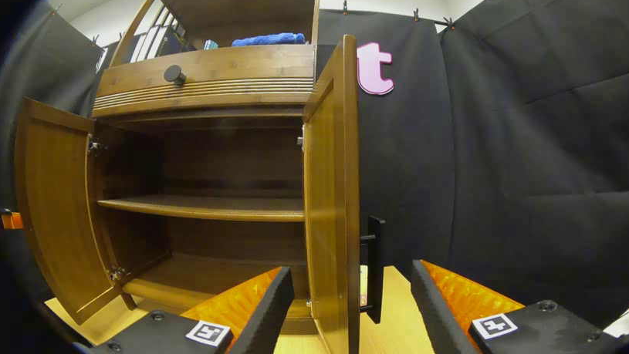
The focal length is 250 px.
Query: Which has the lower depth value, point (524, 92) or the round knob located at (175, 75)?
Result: The round knob located at (175, 75) is nearer.
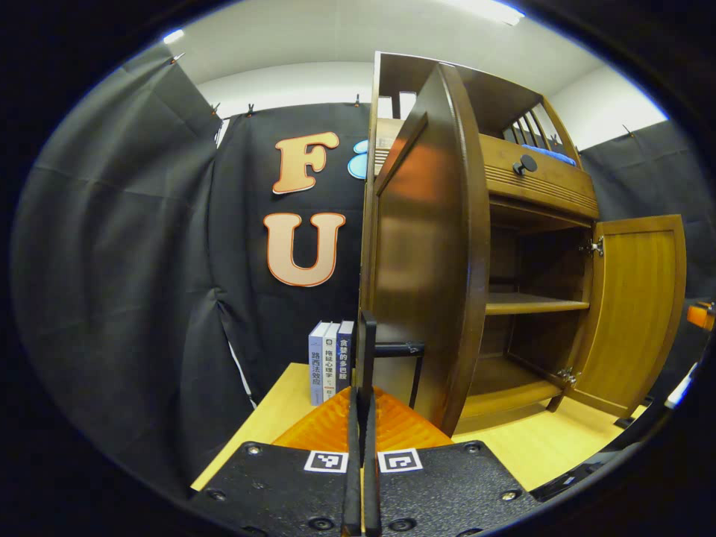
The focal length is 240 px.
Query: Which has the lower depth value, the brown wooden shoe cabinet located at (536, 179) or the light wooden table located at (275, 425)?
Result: The brown wooden shoe cabinet is nearer.
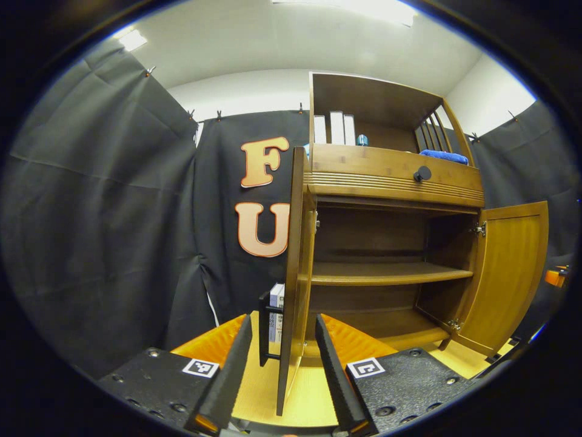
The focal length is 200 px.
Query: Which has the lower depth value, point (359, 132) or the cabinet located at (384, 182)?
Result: The cabinet located at (384, 182) is nearer.
